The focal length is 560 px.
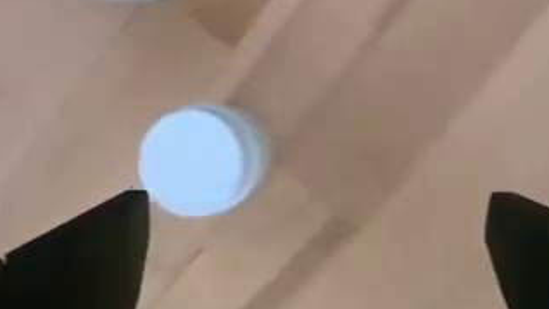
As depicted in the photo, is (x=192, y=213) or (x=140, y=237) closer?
(x=140, y=237)

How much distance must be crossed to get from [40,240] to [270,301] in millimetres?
182

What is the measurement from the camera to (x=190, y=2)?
0.823 ft

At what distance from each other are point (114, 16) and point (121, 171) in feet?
0.24

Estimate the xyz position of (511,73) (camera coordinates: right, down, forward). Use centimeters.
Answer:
(10.0, -3.5, 23.9)

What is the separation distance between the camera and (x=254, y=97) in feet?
0.82

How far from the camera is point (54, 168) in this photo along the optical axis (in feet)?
0.86

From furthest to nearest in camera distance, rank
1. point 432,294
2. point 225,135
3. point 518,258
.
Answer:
point 432,294, point 225,135, point 518,258

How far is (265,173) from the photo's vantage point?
25.2 centimetres

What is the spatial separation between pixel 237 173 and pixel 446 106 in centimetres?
10.9

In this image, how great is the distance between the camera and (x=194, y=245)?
25.6cm

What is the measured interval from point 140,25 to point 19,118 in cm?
7.4

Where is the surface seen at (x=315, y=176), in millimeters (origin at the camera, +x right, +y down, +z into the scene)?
(17, 10, 250)

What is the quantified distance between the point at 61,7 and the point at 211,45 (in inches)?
2.97

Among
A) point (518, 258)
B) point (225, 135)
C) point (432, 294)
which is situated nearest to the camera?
point (518, 258)

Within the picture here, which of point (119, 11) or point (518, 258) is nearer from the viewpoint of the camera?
point (518, 258)

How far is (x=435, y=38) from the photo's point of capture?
242 mm

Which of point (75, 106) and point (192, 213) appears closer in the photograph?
point (192, 213)

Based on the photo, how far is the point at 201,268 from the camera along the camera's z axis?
0.26 m

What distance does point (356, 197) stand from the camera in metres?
0.25

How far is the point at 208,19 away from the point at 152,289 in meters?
0.13

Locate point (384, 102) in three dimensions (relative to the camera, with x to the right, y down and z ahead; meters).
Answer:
(0.047, -0.023, 0.245)

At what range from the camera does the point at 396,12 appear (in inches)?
9.55
